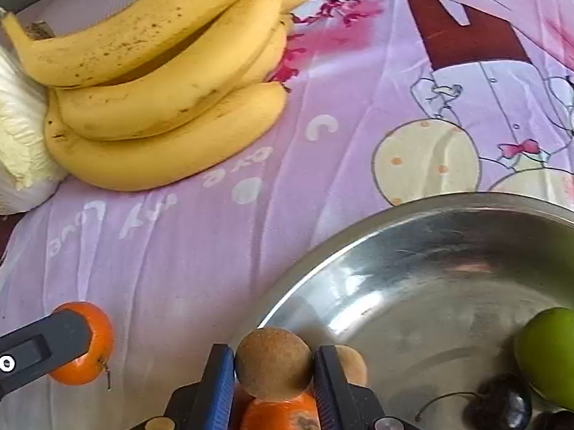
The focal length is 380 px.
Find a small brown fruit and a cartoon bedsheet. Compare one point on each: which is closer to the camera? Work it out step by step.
Small brown fruit: at (274, 364), depth ≈ 11.4 cm
Cartoon bedsheet: at (538, 86), depth ≈ 18.1 cm
Compare the depths: 11.4 < 18.1
Closer: small brown fruit
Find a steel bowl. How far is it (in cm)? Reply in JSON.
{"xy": [428, 287], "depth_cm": 16.1}
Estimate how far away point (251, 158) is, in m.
0.224
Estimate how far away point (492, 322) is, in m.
0.148
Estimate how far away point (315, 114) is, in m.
0.223
